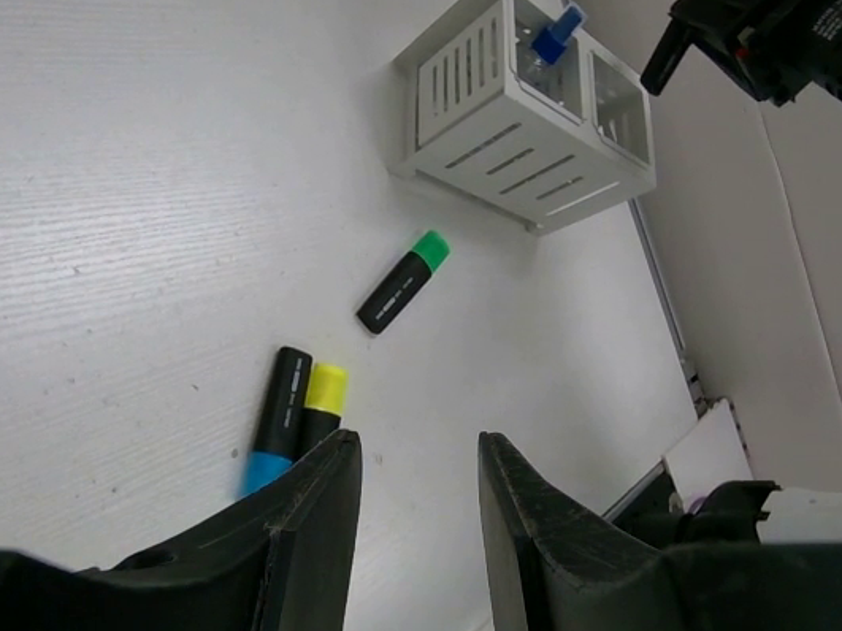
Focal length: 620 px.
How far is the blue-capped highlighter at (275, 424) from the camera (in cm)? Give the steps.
Actual size ≈ 2.4 cm
Endpoints: (260, 420), (298, 430)
Size in pixels = √((298 − 260)² + (430 − 420)²) = 39 px
Depth = focal length × actual size ÷ size in pixels = 620 × 2.4 ÷ 39 = 38.2 cm
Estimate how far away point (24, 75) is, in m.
0.338
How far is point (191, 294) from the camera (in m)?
0.380
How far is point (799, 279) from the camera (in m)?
0.715
